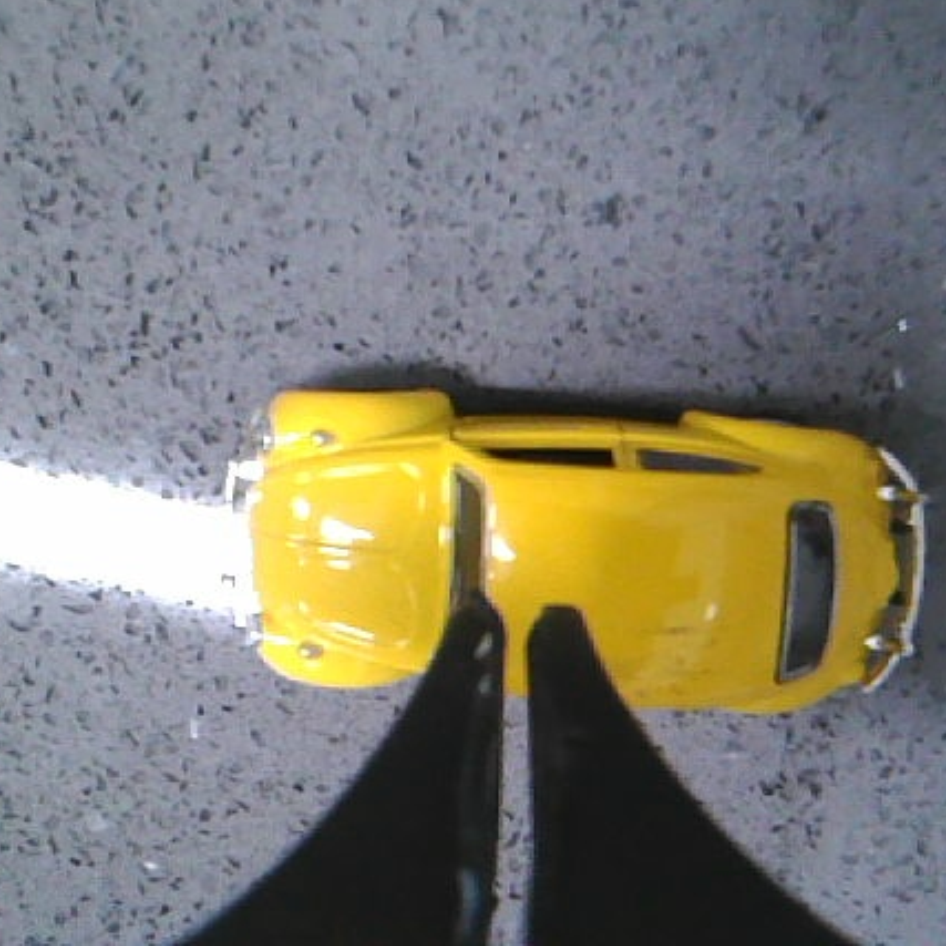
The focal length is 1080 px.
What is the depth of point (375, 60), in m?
0.187
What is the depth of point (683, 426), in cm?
17.2
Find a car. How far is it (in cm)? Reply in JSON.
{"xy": [736, 557], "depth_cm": 15.5}
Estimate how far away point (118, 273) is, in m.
0.189
